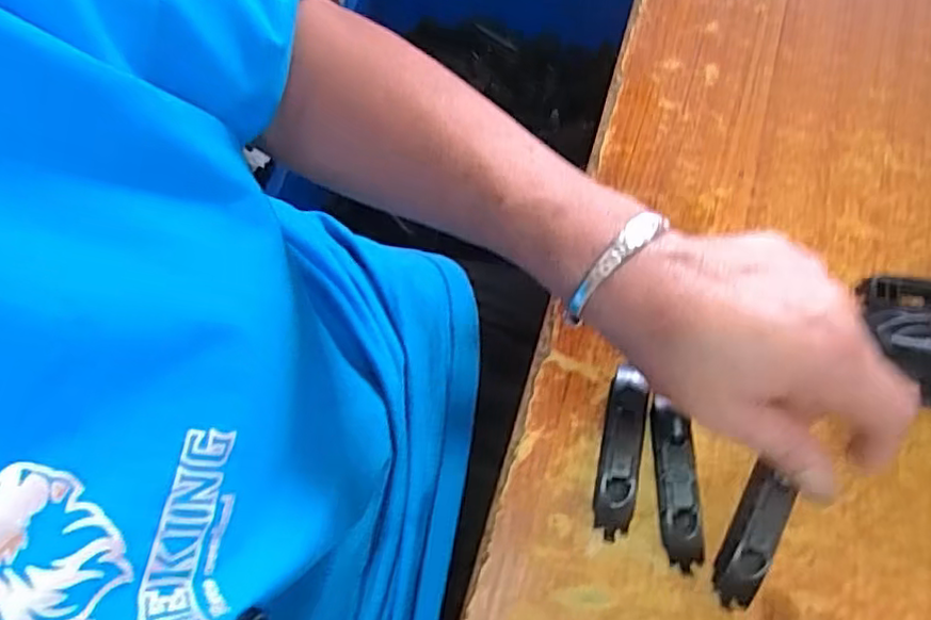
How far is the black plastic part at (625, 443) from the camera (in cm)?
31.6
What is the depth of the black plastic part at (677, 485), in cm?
30.9
